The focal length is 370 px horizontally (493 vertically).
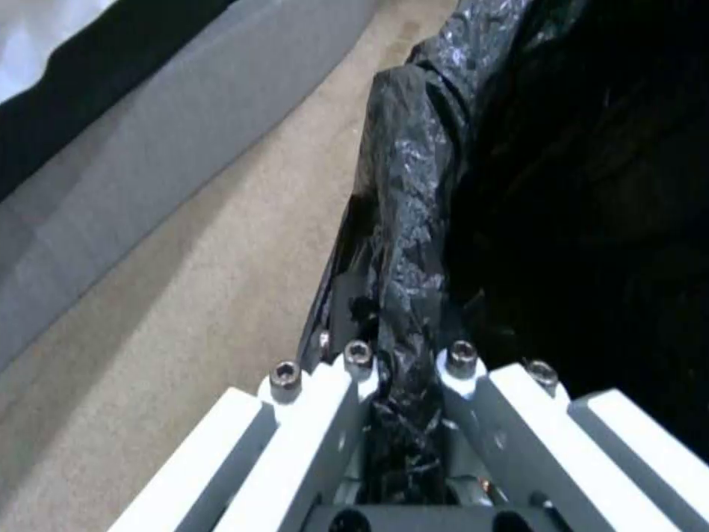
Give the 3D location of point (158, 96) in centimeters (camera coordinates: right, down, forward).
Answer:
(-28.2, -18.4, 52.2)

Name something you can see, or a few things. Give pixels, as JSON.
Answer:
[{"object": "black liner", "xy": [409, 246]}]

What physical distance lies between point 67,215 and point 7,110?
0.161 metres

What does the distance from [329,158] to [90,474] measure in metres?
0.509

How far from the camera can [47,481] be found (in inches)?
16.13

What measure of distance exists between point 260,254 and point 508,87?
1.583 feet

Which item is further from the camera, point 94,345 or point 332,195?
point 332,195

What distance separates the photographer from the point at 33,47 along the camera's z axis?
0.319 meters

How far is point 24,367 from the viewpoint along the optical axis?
482mm

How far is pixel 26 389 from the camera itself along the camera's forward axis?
0.467 metres

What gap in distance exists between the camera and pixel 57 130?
400mm

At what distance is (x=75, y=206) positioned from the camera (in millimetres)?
477

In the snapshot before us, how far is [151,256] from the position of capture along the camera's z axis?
1.893 feet

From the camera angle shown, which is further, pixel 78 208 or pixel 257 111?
pixel 257 111

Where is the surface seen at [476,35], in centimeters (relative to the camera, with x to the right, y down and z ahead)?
(4.7, -6.6, 13.9)

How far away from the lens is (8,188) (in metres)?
0.375

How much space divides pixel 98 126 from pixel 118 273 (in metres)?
0.176

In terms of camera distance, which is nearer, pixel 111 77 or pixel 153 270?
pixel 111 77
